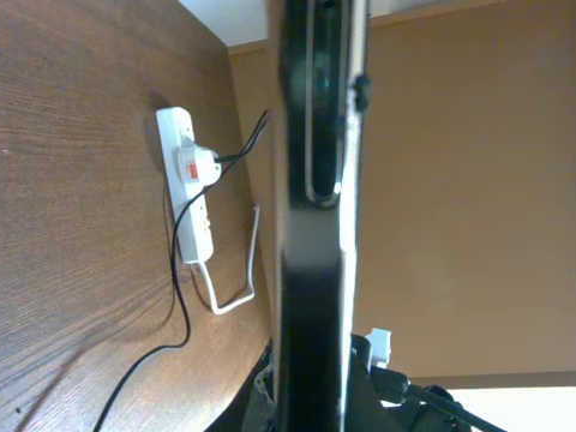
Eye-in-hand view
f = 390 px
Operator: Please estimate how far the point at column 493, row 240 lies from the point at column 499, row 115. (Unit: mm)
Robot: Around 274 millimetres.
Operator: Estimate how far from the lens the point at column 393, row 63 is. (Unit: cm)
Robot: 85.4 centimetres, roughly.
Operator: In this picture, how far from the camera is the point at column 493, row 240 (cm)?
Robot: Maybe 83.4 centimetres.
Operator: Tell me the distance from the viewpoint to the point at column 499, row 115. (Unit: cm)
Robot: Roughly 81.4 centimetres.
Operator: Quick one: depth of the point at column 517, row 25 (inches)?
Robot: Approximately 31.3 inches.
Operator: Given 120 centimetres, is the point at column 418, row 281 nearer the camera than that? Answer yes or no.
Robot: yes
